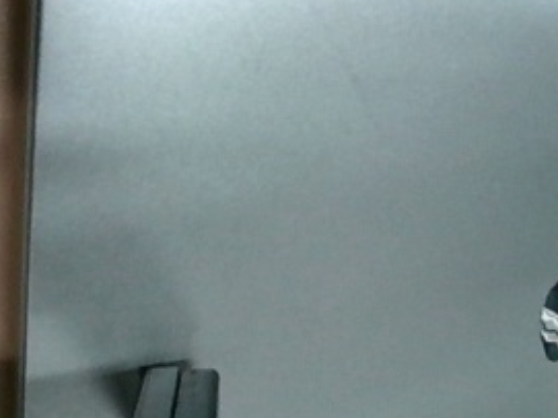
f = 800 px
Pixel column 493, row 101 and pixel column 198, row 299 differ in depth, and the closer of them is pixel column 198, row 299.
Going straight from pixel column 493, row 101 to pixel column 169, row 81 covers 3.3in.
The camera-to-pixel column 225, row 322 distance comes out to 6.7in.
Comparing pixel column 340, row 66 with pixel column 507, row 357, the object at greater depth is pixel column 507, row 357.
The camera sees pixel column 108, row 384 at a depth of 6.3in.
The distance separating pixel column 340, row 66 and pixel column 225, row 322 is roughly 2.3in.
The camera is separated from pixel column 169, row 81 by 5.7in.
